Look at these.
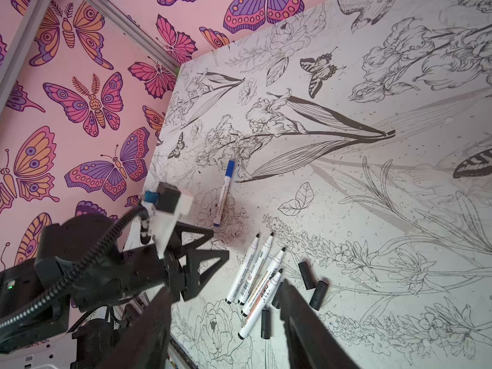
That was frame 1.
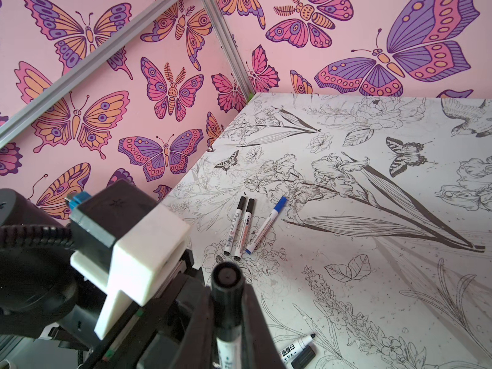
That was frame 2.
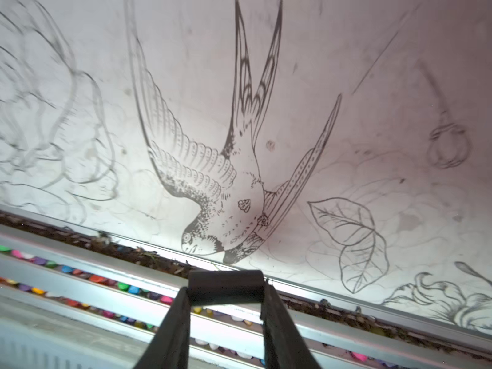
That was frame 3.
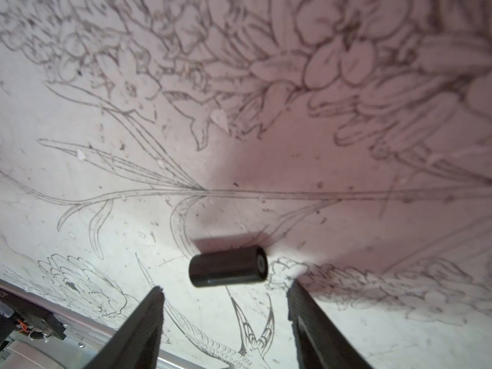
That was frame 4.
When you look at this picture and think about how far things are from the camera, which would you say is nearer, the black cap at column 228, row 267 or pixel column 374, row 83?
pixel column 374, row 83
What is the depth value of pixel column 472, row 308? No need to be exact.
about 8 cm
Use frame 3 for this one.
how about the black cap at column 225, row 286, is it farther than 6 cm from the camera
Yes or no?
yes
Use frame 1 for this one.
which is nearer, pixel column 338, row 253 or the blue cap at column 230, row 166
pixel column 338, row 253
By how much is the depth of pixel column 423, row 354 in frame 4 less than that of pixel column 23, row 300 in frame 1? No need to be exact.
9 cm
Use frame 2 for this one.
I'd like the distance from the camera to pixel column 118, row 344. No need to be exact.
about 12 cm
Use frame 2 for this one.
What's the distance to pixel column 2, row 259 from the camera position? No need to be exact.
about 10 cm
